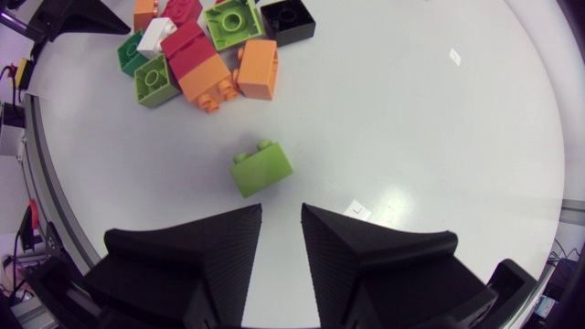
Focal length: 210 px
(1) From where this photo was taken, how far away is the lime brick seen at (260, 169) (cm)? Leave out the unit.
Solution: 11.2
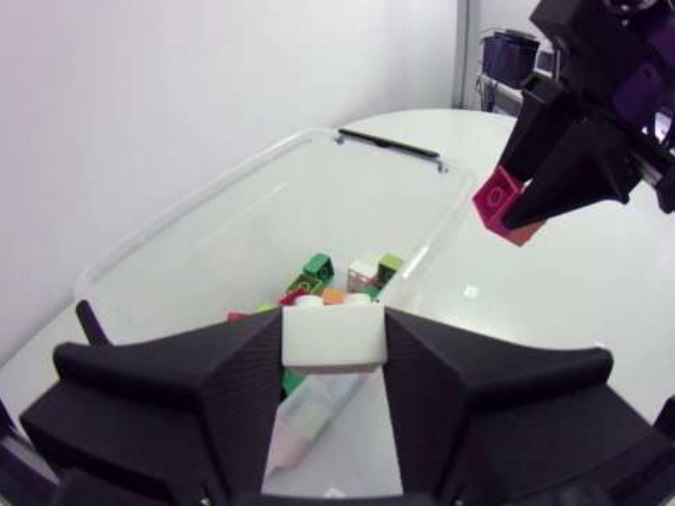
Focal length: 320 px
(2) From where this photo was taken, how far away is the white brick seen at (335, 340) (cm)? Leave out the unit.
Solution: 9.5
